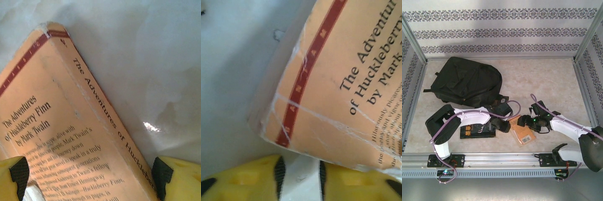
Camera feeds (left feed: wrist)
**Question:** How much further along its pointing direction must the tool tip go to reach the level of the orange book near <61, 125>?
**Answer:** 0.3 inches

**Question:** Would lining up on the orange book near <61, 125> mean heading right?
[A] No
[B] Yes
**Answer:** [A] No

